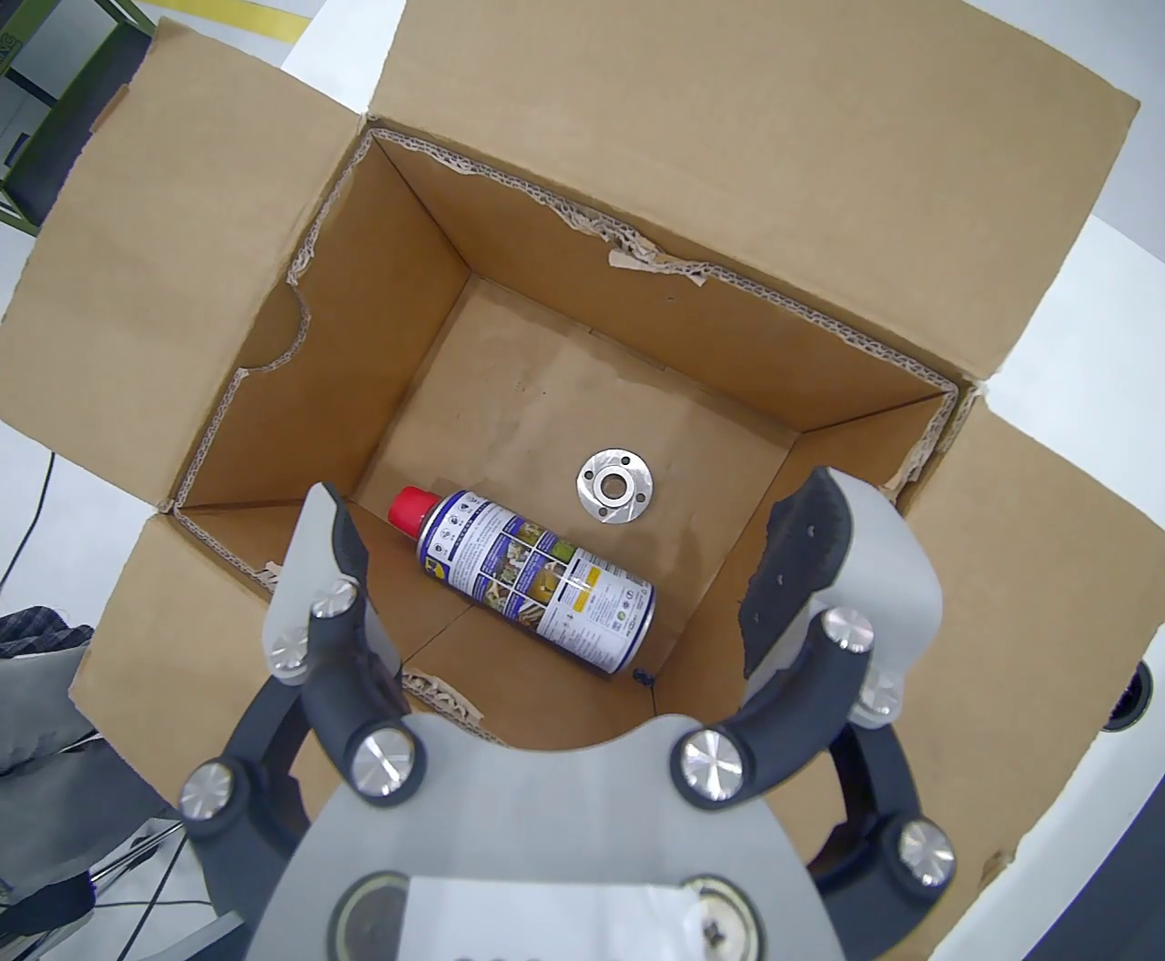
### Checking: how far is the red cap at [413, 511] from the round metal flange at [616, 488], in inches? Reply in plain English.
The estimated distance from the round metal flange at [616, 488] to the red cap at [413, 511] is 5.9 in.

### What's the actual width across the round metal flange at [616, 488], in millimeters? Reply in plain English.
The width across the round metal flange at [616, 488] works out to 58 mm.

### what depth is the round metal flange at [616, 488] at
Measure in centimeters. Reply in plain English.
The camera is separated from the round metal flange at [616, 488] by 33.1 cm.

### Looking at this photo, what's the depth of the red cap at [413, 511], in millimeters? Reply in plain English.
The distance from the camera to the red cap at [413, 511] is 303 mm.

